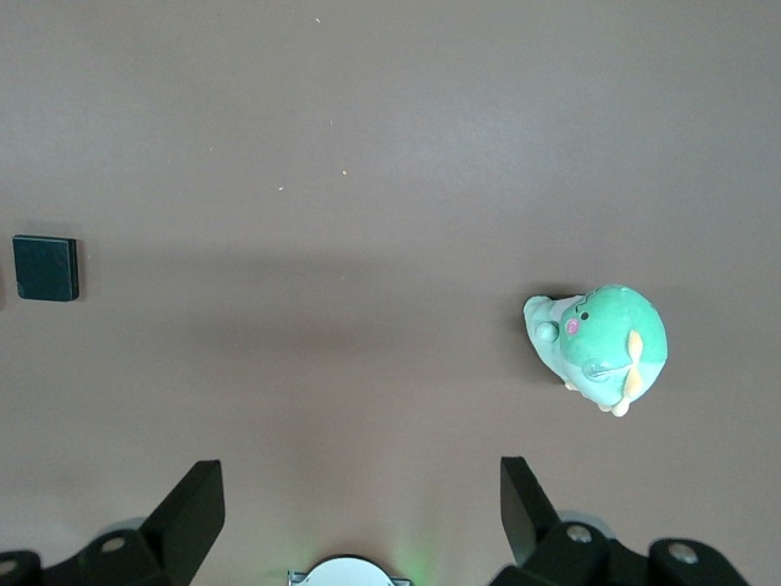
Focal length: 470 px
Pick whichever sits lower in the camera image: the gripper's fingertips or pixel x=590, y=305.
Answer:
the gripper's fingertips
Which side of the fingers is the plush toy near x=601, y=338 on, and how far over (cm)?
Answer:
right: 21.4
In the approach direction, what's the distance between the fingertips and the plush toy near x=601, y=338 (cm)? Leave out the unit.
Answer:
28.9
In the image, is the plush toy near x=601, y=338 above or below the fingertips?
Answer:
above
